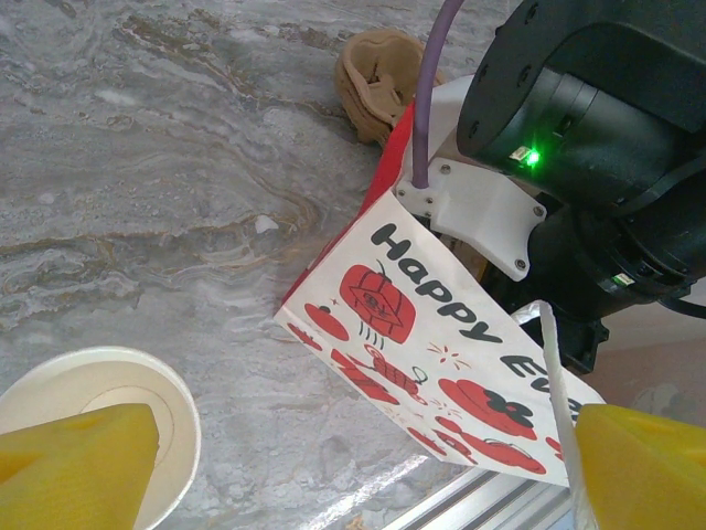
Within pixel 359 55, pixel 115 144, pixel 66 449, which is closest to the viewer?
pixel 66 449

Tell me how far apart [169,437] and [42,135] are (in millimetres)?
281

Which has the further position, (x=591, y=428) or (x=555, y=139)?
(x=555, y=139)

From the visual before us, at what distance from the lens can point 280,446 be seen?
36.4 centimetres

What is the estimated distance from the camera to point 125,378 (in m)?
0.266

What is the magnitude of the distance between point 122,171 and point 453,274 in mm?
336

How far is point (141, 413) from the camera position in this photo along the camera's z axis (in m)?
0.090

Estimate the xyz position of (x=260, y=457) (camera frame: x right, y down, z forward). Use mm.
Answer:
(-81, 159, 356)

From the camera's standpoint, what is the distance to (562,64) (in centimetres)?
11.7

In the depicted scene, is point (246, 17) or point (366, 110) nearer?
point (366, 110)

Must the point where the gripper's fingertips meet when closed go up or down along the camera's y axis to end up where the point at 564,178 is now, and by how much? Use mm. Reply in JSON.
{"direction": "up", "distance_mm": 63}

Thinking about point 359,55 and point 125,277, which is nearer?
point 125,277

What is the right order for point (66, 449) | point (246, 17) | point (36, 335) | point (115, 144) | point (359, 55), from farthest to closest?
1. point (246, 17)
2. point (359, 55)
3. point (115, 144)
4. point (36, 335)
5. point (66, 449)

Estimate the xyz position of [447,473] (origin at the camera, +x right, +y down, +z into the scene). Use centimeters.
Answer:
(8.4, 19.7, 40.8)

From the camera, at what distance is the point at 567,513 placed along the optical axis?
1.448ft

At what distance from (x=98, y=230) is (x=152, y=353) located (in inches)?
4.50

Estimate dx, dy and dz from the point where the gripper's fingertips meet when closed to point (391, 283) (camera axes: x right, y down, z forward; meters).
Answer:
(0.014, -0.027, 0.108)

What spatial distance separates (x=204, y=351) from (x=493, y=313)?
0.268 m

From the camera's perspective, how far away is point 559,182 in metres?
0.143

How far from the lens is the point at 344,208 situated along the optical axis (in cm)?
45.0

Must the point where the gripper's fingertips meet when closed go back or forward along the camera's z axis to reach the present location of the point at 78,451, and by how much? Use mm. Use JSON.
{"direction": "back", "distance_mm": 23}

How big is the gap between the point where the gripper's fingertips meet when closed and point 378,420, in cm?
32.6

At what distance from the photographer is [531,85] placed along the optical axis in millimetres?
122

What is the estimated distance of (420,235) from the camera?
0.537ft

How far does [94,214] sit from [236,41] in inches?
9.44

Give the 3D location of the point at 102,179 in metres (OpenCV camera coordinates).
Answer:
(-0.223, -0.075, 0.374)

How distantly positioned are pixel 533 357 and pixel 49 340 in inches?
13.50
